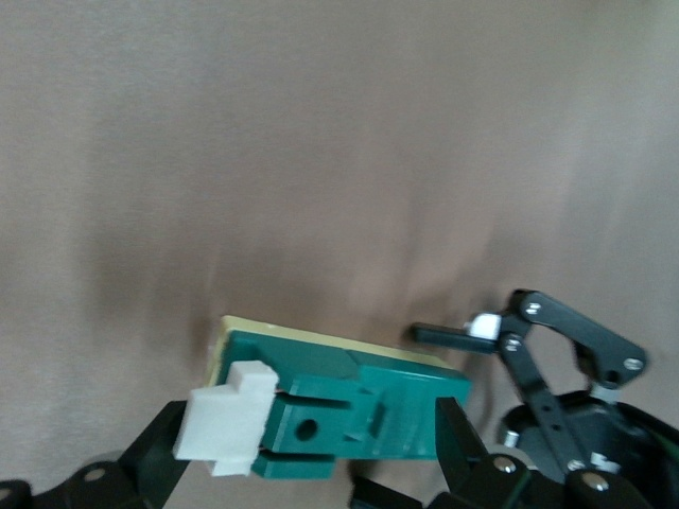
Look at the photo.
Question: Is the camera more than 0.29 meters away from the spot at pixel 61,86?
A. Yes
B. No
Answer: B

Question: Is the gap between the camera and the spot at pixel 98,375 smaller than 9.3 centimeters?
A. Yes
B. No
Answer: B

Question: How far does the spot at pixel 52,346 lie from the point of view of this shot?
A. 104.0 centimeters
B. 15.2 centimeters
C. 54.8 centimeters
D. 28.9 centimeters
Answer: B

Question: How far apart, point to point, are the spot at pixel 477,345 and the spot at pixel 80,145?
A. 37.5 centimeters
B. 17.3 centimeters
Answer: B

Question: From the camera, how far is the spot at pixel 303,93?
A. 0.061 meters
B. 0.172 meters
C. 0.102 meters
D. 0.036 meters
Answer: B

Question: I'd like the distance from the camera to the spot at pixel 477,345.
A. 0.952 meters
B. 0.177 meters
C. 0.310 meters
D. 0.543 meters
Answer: B

